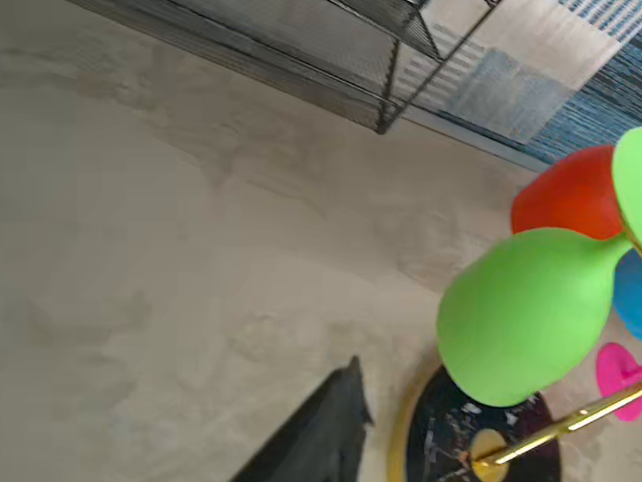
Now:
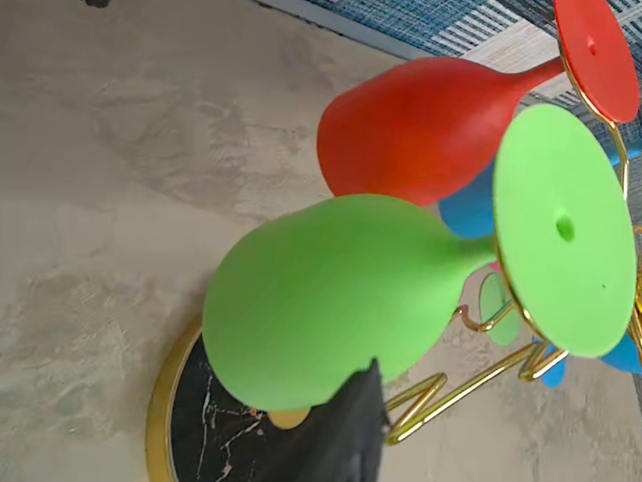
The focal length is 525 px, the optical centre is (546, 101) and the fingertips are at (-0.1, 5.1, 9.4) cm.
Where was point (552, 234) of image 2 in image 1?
out of view
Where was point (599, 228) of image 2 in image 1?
out of view
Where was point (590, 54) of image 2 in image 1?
out of view
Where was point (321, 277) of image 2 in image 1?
[512, 273]
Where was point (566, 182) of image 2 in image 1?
out of view
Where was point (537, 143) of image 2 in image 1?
out of view
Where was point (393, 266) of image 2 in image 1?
[560, 263]
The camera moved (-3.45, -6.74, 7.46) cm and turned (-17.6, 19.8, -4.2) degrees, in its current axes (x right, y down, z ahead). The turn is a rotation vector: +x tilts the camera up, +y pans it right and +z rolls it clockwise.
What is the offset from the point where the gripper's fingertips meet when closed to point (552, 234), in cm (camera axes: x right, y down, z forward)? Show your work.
In image 1: out of view, so can't triangulate
Estimated depth ≈ 16.4 cm
Right of the camera ≈ 0.2 cm
Down from the camera ≈ 3.9 cm
From the fingertips = (right, down, depth) - fingertips = (0.2, 3.9, 16.4) - (-0.1, 5.1, 9.4) = (0.3, -1.2, 7.0) cm
Would the fingertips close on that exact spot? no
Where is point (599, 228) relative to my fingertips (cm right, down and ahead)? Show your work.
In image 1: out of view, so can't triangulate
Estimated depth ≈ 18.3 cm
Right of the camera ≈ 1.9 cm
Down from the camera ≈ 4.2 cm
From the fingertips = (right, down, depth) - fingertips = (1.9, 4.2, 18.3) - (-0.1, 5.1, 9.4) = (2.0, -0.9, 8.9) cm
Would the fingertips close on that exact spot? no
